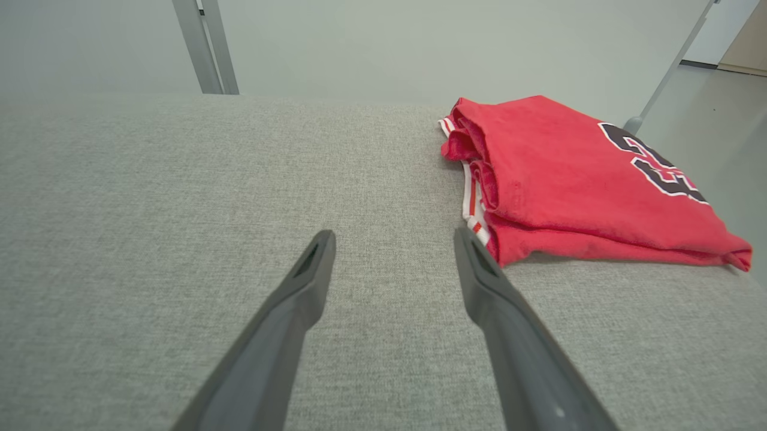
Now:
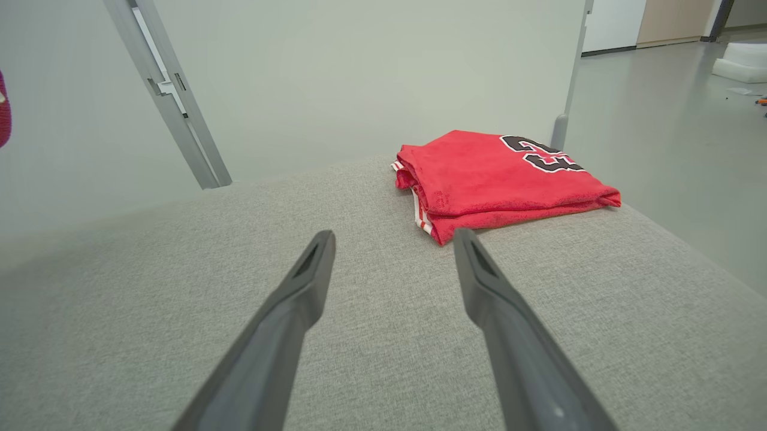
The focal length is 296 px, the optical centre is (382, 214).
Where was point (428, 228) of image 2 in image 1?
[483, 236]
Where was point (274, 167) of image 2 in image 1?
[290, 90]
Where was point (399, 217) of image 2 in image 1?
[439, 202]
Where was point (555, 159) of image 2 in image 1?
[673, 176]
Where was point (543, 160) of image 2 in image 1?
[658, 173]
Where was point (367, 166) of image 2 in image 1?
[404, 114]
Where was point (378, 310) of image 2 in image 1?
[377, 361]
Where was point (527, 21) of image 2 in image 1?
out of view
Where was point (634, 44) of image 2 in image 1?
[716, 63]
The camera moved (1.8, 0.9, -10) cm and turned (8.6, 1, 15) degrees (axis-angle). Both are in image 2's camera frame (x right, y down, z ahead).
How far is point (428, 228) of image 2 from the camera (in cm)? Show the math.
In image 1: (483, 236)
Lens distortion: small
With the camera's turn undone = (483, 236) rotated by (-8.6, -1, -15) degrees = (487, 254)
Shift in x = 487 - 428 = 59 px
Pixels from centre = 487 - 382 = 105 px
Depth = (focal length · move right - pixels from centre · move ahead) / shift = (296 · 1.8 - 105 · (-10)) / 59 = (532.8 - (-1050)) / 59 = 1582.8 / 59 = 26.8 cm
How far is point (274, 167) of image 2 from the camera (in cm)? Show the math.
In image 1: (290, 90)
Lens distortion: small
With the camera's turn undone = (290, 90) rotated by (-8.6, -1, -15) degrees = (266, 165)
Shift in x = 266 - 274 = -8 px, too small to triangulate
Depth ≈ 75.1 cm
